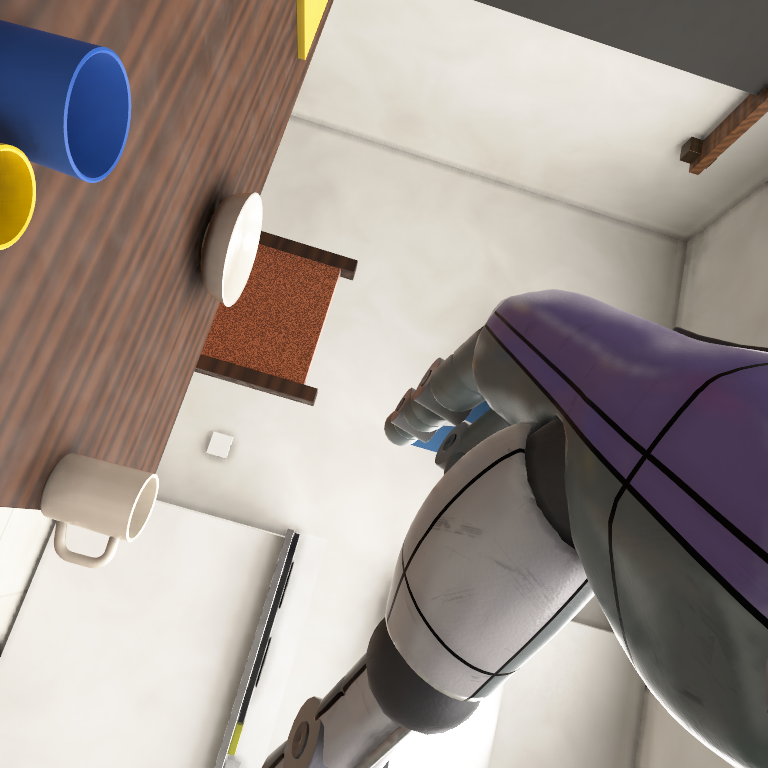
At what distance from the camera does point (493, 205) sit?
3.421 metres

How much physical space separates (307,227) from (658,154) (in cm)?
184.4

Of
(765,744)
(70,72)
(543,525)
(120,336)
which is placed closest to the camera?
(765,744)

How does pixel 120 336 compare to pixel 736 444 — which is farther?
pixel 120 336

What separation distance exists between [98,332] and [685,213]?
345.4 cm

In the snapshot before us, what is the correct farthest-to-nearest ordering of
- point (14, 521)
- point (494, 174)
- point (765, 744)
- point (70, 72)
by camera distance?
point (494, 174), point (14, 521), point (70, 72), point (765, 744)

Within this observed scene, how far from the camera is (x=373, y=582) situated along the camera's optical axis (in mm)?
2834

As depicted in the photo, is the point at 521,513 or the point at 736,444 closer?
the point at 736,444

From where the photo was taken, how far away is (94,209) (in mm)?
547

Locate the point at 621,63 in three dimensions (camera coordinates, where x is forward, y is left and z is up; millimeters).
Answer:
(2514, -1017, 1372)

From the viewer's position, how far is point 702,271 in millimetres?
3262

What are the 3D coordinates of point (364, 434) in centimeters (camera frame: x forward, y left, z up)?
(300.2, 10.0, -25.8)

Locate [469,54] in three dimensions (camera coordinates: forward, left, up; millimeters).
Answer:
(2677, -390, 1502)

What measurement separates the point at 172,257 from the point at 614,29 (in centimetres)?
229.6

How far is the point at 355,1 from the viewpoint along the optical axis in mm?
2574

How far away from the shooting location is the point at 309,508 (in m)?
2.880

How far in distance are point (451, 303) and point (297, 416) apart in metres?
1.046

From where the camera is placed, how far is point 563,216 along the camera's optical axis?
11.356 feet

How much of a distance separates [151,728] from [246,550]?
0.732 m

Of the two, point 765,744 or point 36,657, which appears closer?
point 765,744

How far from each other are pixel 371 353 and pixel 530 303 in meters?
2.994

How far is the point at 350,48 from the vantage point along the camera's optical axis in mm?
2826

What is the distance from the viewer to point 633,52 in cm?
238.4
